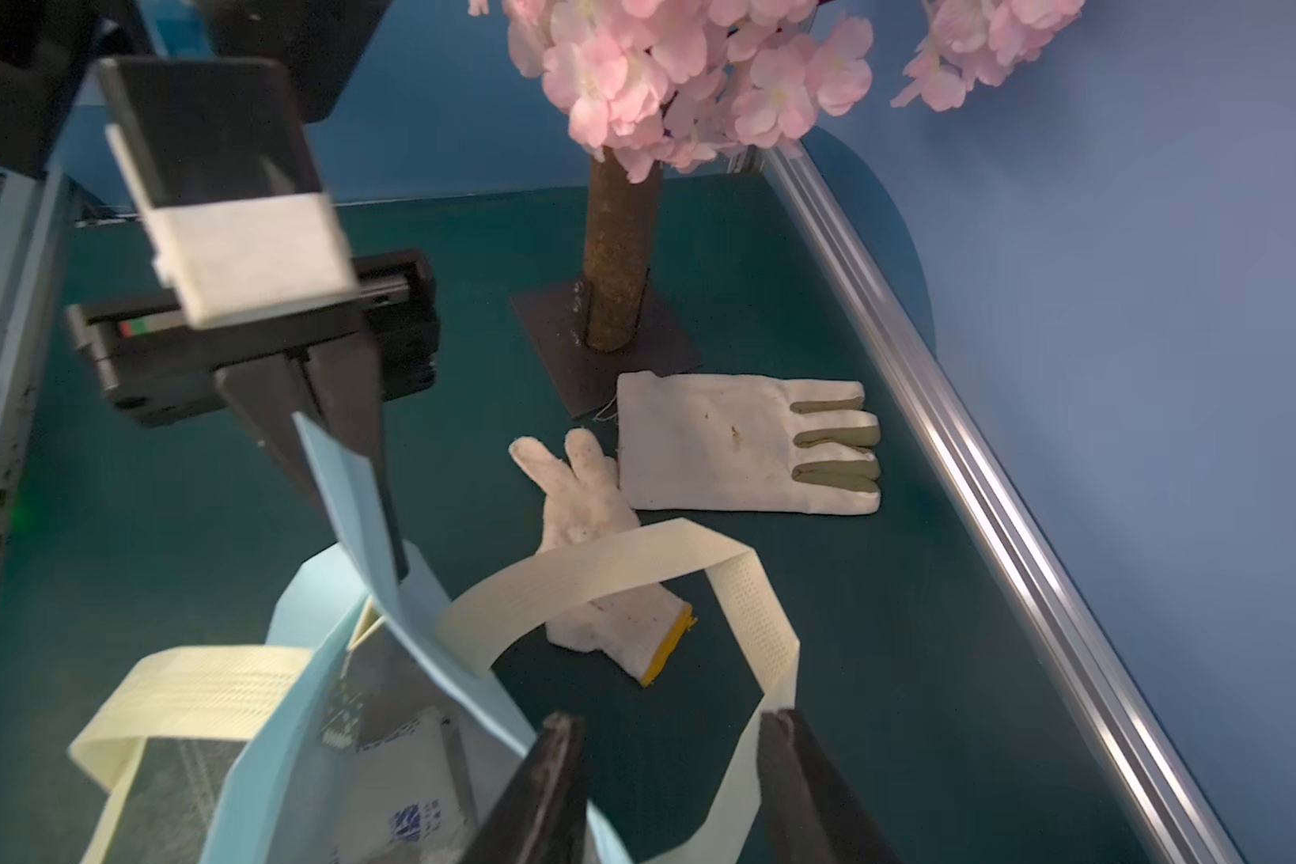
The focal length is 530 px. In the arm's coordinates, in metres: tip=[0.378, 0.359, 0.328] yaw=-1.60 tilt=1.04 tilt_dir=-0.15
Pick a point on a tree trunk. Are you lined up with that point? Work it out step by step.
Tree trunk: pixel (618, 255)
Spot straight below the gripper: (574, 793)
Error right in the image ≈ -0.005 m (measured in the arm's xy plane; from this camera angle, the point appears right of the landing spot)
Error up in the image ≈ 0.339 m
Image right, in the arm's axes = (cos(yaw), sin(yaw)) = (cos(-1.60), sin(-1.60)) = (-0.029, -1.000)
Image up, in the arm's axes = (-sin(yaw), cos(yaw)) = (1.000, -0.029)
Move = error right × image right + error up × image up = -0.005 × (-0.029, -1.000) + 0.339 × (1.000, -0.029) = (0.339, -0.005) m
Target = tip + move = (0.378, 0.359) + (0.339, -0.005) = (0.717, 0.354) m
Length of the move = √(0.339² + (-0.005)²) = 0.339 m
Lined up (within 0.02 m)? 0.339 ≥ 0.02, so no
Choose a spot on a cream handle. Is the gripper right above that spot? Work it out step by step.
Cream handle: pixel (759, 649)
Spot straight below the gripper: (574, 793)
Error right in the image ≈ 0.041 m
Error up in the image ≈ 0.032 m
Image right, in the arm's axes = (cos(yaw), sin(yaw)) = (cos(-1.60), sin(-1.60)) = (-0.029, -1.000)
Image up, in the arm's axes = (-sin(yaw), cos(yaw)) = (1.000, -0.029)
Move = error right × image right + error up × image up = 0.041 × (-0.029, -1.000) + 0.032 × (1.000, -0.029) = (0.031, -0.042) m
Target = tip + move = (0.378, 0.359) + (0.031, -0.042) = (0.409, 0.317) m
Length of the move = √(0.031² + (-0.042)²) = 0.052 m
Lined up (within 0.02 m)? 0.052 ≥ 0.02, so no
